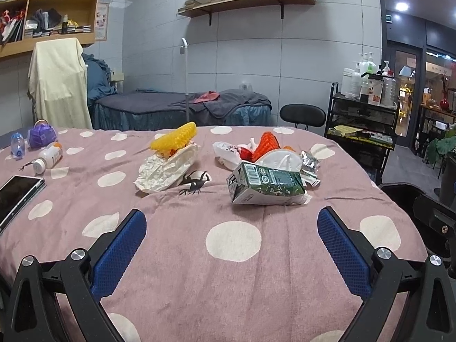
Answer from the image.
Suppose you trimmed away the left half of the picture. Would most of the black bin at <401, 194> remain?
yes
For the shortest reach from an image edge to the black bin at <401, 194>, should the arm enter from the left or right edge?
right
